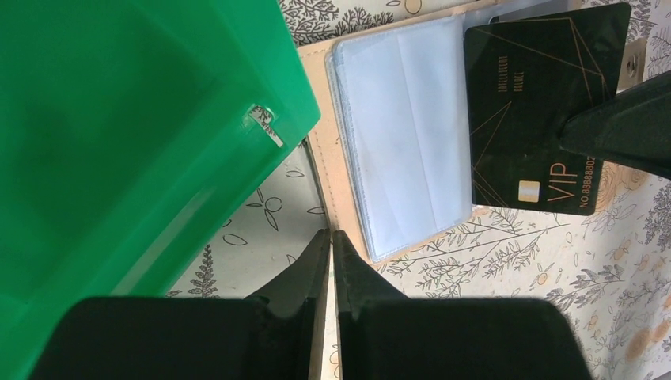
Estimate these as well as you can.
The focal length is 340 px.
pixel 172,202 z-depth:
8 centimeters
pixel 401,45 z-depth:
14 centimeters
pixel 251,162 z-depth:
9 centimeters
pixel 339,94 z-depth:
13 centimeters
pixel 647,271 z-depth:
30 centimeters
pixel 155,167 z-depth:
11 centimeters
